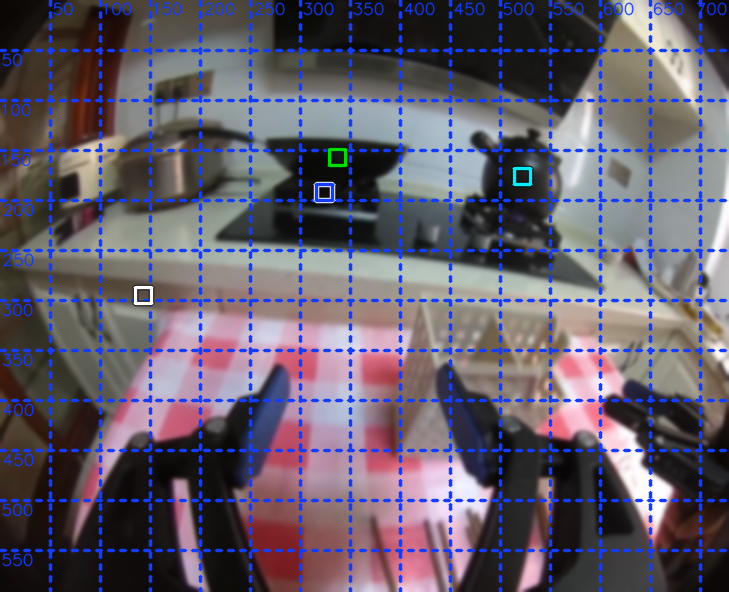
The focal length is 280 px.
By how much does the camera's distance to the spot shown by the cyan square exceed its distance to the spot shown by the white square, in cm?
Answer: 12.0 cm
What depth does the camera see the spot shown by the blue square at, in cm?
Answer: 51.8 cm
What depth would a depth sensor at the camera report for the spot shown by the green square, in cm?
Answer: 45.4 cm
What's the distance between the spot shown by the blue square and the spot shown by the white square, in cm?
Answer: 39.4 cm
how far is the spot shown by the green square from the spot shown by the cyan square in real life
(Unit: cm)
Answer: 39.9 cm
